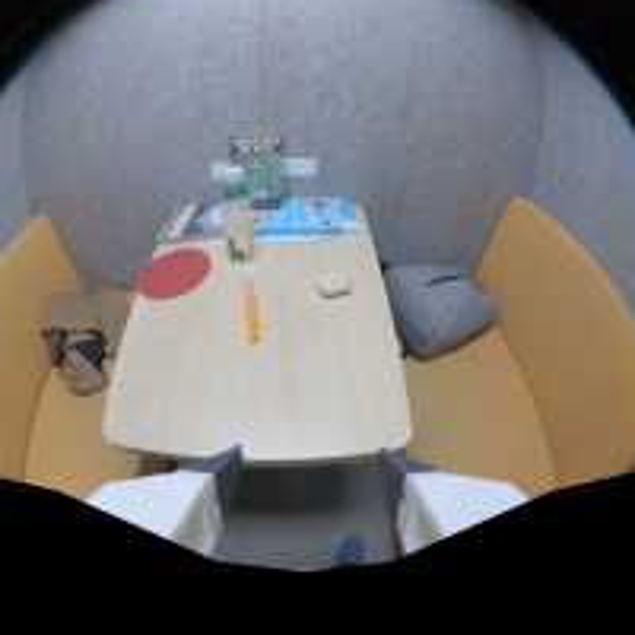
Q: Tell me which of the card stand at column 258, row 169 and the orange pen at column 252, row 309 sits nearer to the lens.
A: orange pen
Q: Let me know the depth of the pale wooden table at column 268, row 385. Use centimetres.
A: 37.6
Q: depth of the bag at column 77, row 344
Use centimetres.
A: 61.9
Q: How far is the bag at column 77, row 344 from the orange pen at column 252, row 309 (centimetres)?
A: 66.8
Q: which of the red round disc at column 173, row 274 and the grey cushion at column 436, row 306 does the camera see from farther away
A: grey cushion
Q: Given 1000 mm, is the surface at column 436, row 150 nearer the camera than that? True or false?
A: True
